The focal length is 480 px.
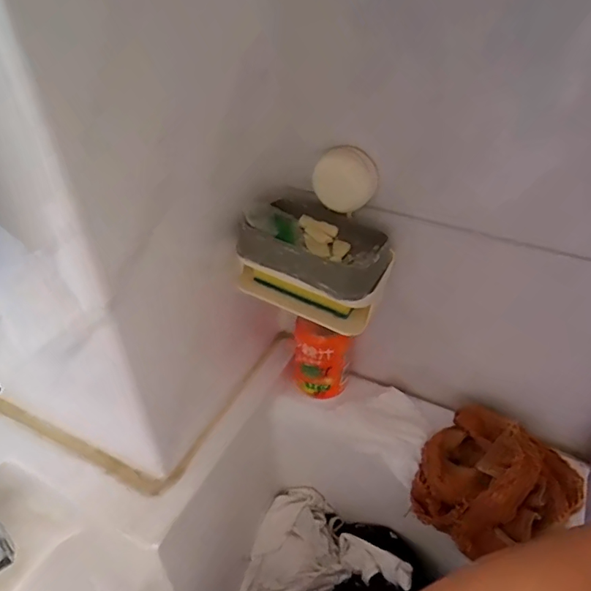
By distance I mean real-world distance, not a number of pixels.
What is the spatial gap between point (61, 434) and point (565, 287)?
502mm

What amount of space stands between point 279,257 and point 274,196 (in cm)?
9.7

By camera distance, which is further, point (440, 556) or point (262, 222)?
point (440, 556)

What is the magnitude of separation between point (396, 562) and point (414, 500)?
7.5 cm

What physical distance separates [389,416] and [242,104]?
1.152 ft

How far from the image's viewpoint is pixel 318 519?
1.861 feet

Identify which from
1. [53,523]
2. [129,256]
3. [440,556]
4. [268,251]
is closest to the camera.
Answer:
[129,256]

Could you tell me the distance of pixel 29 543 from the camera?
0.450 m

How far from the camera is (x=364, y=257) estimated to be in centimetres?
42.7

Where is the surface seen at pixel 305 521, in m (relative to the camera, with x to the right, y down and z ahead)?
(0.012, 0.265, 0.568)

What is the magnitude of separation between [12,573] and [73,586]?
61 millimetres

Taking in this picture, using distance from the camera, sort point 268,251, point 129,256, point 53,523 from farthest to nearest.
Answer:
point 53,523
point 268,251
point 129,256

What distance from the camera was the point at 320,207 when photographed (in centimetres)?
45.1

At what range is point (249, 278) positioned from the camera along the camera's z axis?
46.1cm

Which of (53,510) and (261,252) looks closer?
(261,252)

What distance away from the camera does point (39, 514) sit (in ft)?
1.524

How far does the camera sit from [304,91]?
430 millimetres

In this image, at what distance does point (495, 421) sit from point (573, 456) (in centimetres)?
9.9

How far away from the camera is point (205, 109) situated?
46.5 centimetres

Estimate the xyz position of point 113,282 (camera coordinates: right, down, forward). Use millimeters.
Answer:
(-122, -9, 323)

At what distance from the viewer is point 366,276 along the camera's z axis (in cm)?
38.4

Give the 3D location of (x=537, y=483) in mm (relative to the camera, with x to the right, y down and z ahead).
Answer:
(216, 168, 432)

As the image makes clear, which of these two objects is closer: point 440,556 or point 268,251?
point 268,251
